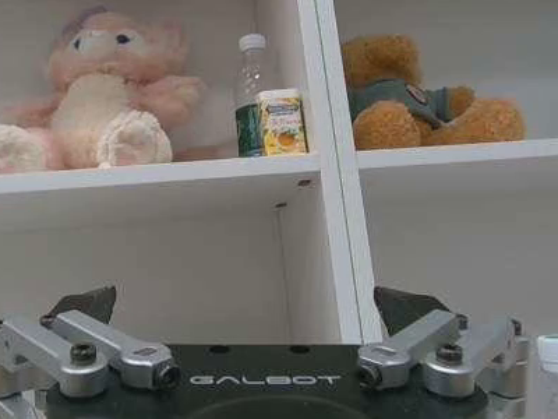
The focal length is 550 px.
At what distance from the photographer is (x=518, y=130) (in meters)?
0.62

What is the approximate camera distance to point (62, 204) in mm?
555

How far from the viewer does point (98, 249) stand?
710 mm

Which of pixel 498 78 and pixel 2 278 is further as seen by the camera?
pixel 498 78

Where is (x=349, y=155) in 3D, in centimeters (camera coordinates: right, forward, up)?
(6.8, 54.0, 5.3)

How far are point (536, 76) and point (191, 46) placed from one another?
0.53m

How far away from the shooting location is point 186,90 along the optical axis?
0.62m

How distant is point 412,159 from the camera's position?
550mm

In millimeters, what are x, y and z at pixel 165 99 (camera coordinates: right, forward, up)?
(-133, 624, 128)

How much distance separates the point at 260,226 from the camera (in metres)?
0.76

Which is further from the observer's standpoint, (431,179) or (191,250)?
(191,250)

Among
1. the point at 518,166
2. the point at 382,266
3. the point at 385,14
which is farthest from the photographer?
the point at 385,14

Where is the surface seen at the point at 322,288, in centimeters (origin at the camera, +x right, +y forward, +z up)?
(4.3, 56.5, -7.9)

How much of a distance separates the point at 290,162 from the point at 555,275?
1.636 ft

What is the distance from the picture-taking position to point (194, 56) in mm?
779

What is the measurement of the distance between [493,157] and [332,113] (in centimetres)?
16.6

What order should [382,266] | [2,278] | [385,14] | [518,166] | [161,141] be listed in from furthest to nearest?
[385,14], [382,266], [2,278], [518,166], [161,141]

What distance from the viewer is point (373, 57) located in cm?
71.5

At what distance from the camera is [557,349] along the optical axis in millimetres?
332

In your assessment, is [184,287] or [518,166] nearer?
[518,166]

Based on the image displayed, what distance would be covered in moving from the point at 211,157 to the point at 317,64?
20.3cm

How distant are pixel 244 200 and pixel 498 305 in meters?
0.40

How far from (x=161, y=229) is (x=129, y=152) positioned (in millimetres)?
226
